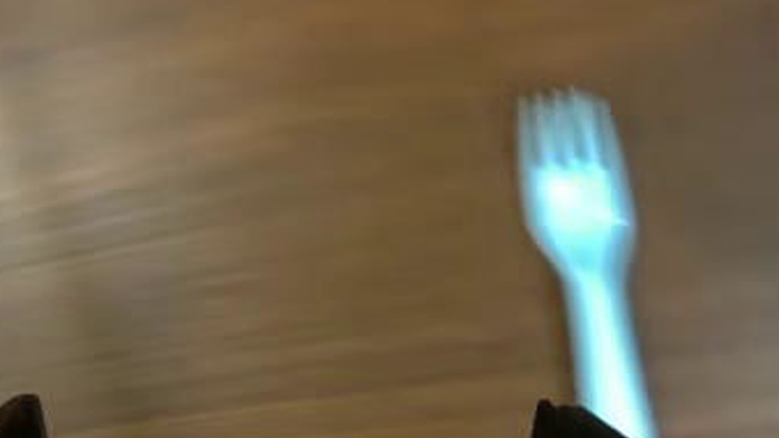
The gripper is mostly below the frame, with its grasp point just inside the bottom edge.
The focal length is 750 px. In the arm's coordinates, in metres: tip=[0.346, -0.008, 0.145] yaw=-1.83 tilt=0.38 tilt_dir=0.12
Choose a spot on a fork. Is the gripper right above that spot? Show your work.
Fork: at (575, 176)
Going straight down, the gripper lands at: (379, 227)
Gap right in the image ≈ 0.061 m
Gap up in the image ≈ 0.018 m
Image right, in the arm's axes = (cos(yaw), sin(yaw)) = (cos(-1.83), sin(-1.83)) = (-0.256, -0.967)
Image up, in the arm's axes = (-sin(yaw), cos(yaw)) = (0.967, -0.256)
Move = gap right × image right + gap up × image up = 0.061 × (-0.256, -0.967) + 0.018 × (0.967, -0.256) = (0.002, -0.064) m
Target = tip + move = (0.346, -0.008) + (0.002, -0.064) = (0.348, -0.072) m
Distance to move = √(0.002² + (-0.064)²) = 0.064 m
Lined up (within 0.02 m)? 0.064 ≥ 0.02, so no
